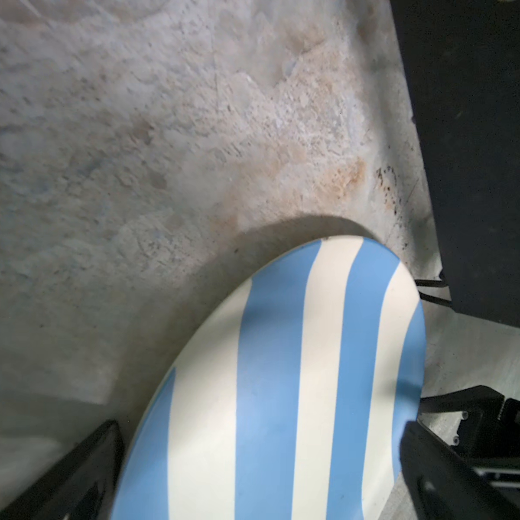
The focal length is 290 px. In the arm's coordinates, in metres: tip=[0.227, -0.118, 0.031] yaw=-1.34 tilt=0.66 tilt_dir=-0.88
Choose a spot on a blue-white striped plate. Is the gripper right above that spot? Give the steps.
Blue-white striped plate: at (284, 403)
Spot straight below the gripper: (225, 399)
Offset right in the picture ≈ 0.030 m
Offset up in the picture ≈ -0.013 m
Picture right, in the arm's axes = (cos(yaw), sin(yaw)) = (cos(-1.34), sin(-1.34)) = (0.229, -0.973)
Picture up, in the arm's axes = (-sin(yaw), cos(yaw)) = (0.973, 0.229)
Move = offset right · picture right + offset up · picture up = 0.030 · (0.229, -0.973) + (-0.013) · (0.973, 0.229) = (-0.006, -0.032) m
New position = tip + move = (0.227, -0.118) + (-0.006, -0.032) = (0.221, -0.150) m
Length of the move = √((-0.006)² + (-0.032)²) = 0.033 m
Lined up (within 0.02 m)? 0.033 ≥ 0.02, so no
